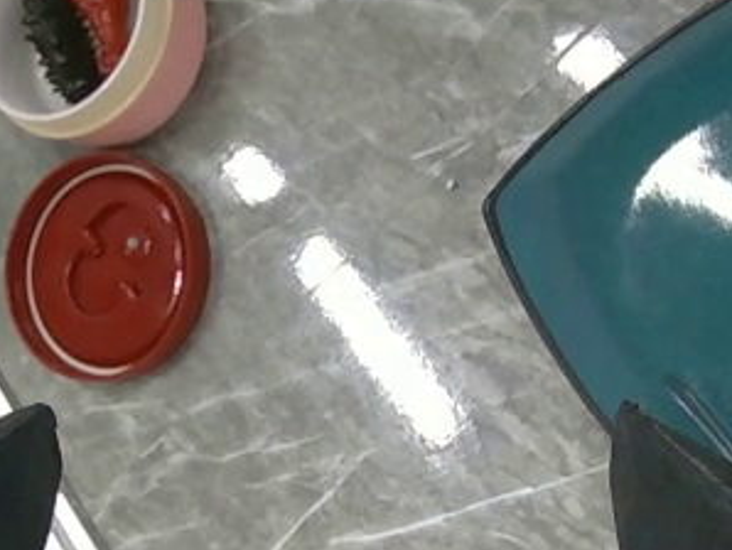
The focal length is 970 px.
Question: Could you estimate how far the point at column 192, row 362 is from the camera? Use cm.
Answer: I'd estimate 48.2 centimetres.

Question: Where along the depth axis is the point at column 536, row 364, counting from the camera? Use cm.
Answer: I'd say 41.6 centimetres.

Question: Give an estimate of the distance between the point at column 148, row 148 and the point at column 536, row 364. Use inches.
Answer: Straight line: 9.1 inches.

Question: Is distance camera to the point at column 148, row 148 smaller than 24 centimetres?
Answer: no

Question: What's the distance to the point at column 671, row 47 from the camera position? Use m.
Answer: About 0.388 metres.

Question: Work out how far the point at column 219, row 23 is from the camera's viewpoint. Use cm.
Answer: It's about 49.5 centimetres away.

